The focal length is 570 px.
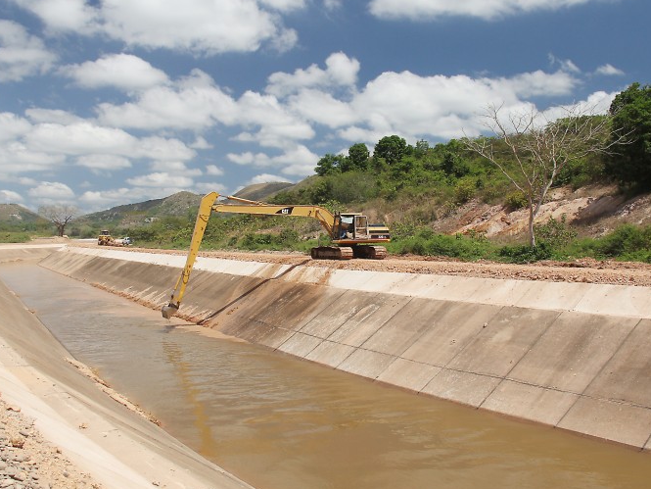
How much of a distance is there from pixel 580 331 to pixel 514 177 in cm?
3319

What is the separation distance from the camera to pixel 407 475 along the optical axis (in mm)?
9062

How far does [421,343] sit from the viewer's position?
1543 centimetres

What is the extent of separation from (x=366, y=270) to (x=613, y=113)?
2779cm

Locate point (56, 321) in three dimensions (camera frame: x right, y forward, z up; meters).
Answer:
(-12.80, 27.88, -3.69)

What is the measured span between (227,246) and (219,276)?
25.5 m

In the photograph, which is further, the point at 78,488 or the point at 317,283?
the point at 317,283

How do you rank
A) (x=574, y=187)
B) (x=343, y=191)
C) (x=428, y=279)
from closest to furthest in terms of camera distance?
(x=428, y=279), (x=574, y=187), (x=343, y=191)

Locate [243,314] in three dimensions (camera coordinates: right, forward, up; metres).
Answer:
(-3.56, 25.10, -3.02)

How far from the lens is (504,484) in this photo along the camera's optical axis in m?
8.56

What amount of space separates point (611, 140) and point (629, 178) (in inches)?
94.9

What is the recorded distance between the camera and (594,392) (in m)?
10.8

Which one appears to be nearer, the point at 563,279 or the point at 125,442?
the point at 125,442

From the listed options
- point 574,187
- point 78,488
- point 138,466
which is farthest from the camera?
point 574,187

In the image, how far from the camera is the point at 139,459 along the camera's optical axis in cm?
757

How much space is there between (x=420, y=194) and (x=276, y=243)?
14.6m

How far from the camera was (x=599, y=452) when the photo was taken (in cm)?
946

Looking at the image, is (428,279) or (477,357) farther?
(428,279)

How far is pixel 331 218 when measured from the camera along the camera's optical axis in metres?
28.3

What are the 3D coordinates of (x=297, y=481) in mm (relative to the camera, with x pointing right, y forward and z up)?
(-448, 9143, -3772)

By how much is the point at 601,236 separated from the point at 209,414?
943 inches

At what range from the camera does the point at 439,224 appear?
4557 cm

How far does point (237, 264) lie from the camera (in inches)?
1323
